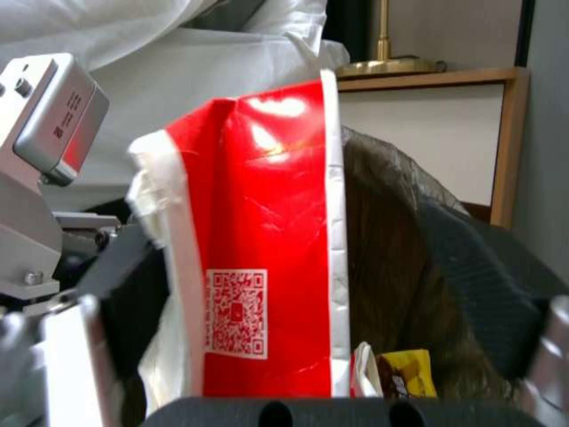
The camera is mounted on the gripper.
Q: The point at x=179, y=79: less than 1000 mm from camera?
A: Yep
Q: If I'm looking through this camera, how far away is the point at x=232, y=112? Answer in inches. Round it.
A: 5 in
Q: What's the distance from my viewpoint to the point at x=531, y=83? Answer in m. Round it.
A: 0.68 m
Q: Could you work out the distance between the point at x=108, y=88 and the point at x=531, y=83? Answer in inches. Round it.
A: 35 in
